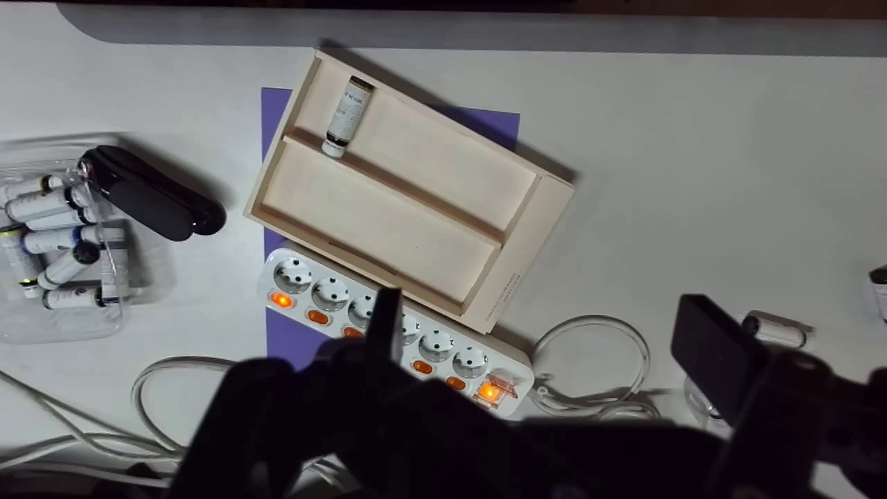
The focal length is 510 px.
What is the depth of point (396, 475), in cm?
9.9
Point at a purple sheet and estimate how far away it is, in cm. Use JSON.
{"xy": [294, 343], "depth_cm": 58.9}
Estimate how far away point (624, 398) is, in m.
0.61
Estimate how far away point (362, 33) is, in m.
0.48
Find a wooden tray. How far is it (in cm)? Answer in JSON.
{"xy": [531, 242], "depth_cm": 52.9}
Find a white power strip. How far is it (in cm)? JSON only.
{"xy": [516, 357], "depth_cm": 55.7}
